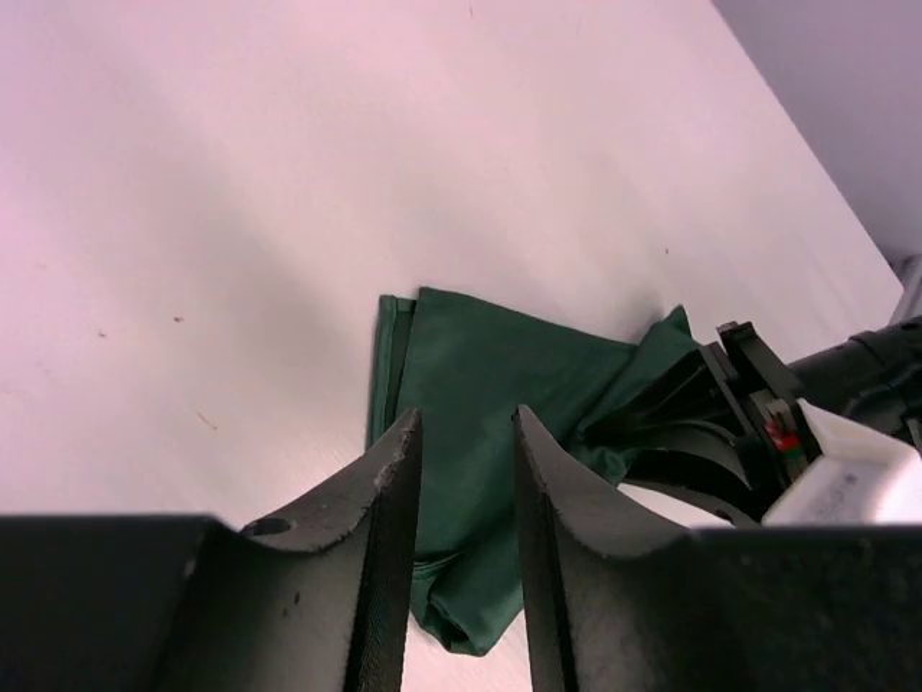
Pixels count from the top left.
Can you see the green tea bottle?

No.

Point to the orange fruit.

I can't find the orange fruit in this picture.

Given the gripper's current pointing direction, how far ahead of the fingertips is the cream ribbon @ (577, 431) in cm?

I can't spot any cream ribbon.

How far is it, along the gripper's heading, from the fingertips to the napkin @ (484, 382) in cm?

10.4 cm from the fingertips.

